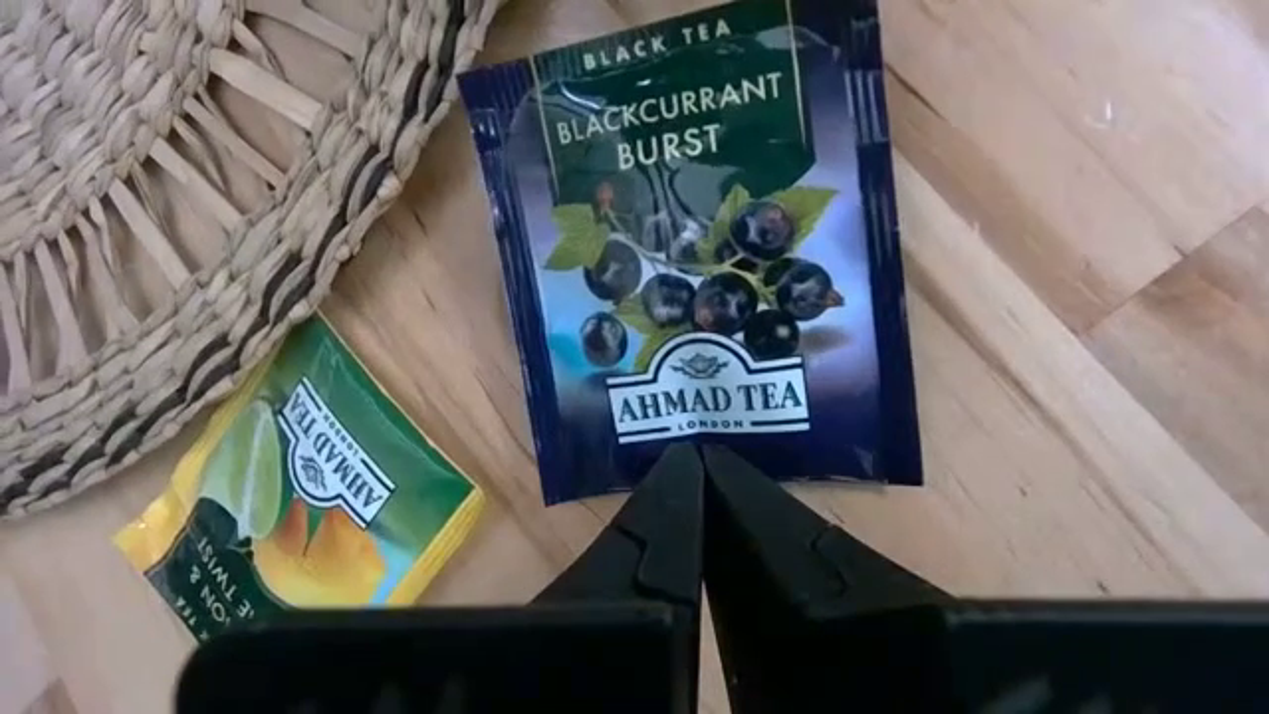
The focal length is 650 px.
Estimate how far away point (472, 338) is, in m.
0.126
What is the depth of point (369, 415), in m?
0.129
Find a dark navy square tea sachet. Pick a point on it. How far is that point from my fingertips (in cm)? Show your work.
Where the fingertips would meet: at (704, 470), depth ≈ 10.9 cm
Dark navy square tea sachet: at (685, 137), depth ≈ 10.0 cm
Ahead = object depth - fingertip depth = 10.0 - 10.9 = -0.9 cm
Right of the fingertips ≈ -0.4 cm
Down from the fingertips ≈ -5.3 cm
Total distance = √(ahead² + right² + down²) = √((-0.9)² + (-0.4)² + (-5.3)²) = 5.4 cm
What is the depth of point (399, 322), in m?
0.131
